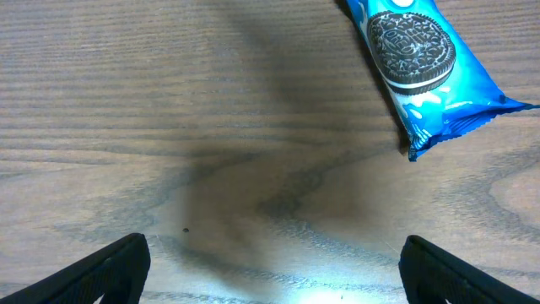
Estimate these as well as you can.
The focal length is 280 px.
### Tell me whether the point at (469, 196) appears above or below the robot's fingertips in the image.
In the image, the point at (469, 196) is above the robot's fingertips.

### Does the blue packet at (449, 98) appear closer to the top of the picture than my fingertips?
Yes.

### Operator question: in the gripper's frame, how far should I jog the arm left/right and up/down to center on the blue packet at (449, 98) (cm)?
The gripper should go 8.4 centimeters to the right and 3.9 centimeters up.

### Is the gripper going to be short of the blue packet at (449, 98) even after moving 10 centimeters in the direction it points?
no

